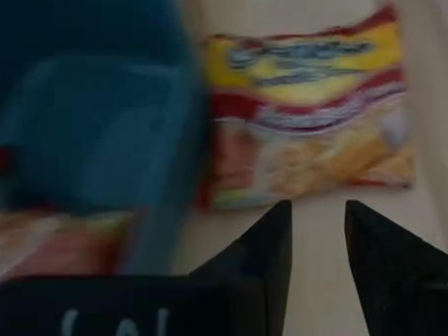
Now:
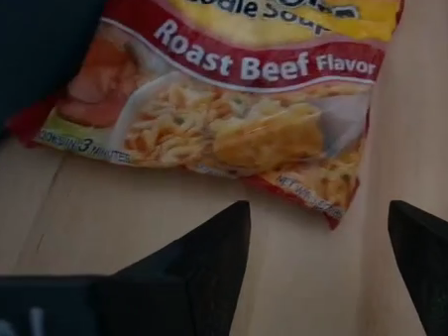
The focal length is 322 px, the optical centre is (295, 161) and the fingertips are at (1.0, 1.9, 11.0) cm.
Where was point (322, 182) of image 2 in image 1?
[393, 167]
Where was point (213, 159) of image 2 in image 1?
[325, 179]
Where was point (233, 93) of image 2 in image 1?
[321, 136]
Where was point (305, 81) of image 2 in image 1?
[363, 111]
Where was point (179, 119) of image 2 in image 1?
[294, 163]
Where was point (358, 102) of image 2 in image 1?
[401, 110]
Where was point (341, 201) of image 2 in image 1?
[409, 174]
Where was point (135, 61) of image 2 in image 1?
[251, 139]
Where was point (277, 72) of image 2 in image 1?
[343, 112]
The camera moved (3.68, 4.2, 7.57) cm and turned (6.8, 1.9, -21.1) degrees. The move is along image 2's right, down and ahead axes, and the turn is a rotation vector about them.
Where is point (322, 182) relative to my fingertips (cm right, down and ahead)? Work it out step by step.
In image 1: (393, 167)
Lens distortion: small
Corrected for the turn = (393, 167) rotated by (-6.8, -1.9, 21.1) degrees = (367, 238)
Disparity in y = 238 - 182 = 56 px
Pixels from centre = 238 - 161 = 77 px
Depth = (focal length * move down - pixels from centre * move ahead) / disparity = (322 * 4.2 - 77 * 7.57) / 56 = (1352.4 - 582.89) / 56 = 769.51 / 56 = 13.7 cm
Right of the camera = (x - centre x) * depth / focal length = (322 - 295) * 13.7 / 322 = 1.1 cm
Down from the camera = (y - centre y) * depth / focal length = (182 - 161) * 13.7 / 322 = 0.9 cm
Offset = (right, down, depth) - fingertips = (1.1, 0.9, 13.7) - (1.0, 1.9, 11.0) = (0.1, -1.0, 2.7) cm
Is that point where the fingertips would close? no
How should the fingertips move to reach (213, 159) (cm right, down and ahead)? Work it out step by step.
In image 1: (325, 179)
Lens distortion: small
Corrected for the turn = (325, 179) rotated by (-6.8, -1.9, 21.1) degrees = (299, 225)
Disparity in x = 299 - 213 = 86 px
Pixels from centre = 299 - 295 = 4 px
Depth = (focal length * move right - pixels from centre * move ahead) / disparity = (322 * 3.68 - 4 * 7.57) / 86 = (1184.96 - 30.28) / 86 = 1154.68 / 86 = 13.4 cm
Right of the camera = (x - centre x) * depth / focal length = (213 - 295) * 13.4 / 322 = -3.4 cm
Down from the camera = (y - centre y) * depth / focal length = (159 - 161) * 13.4 / 322 = -0.1 cm
Offset = (right, down, depth) - fingertips = (-3.4, -0.1, 13.4) - (1.0, 1.9, 11.0) = (-4.4, -2.0, 2.4) cm
Is that point where the fingertips would close? no
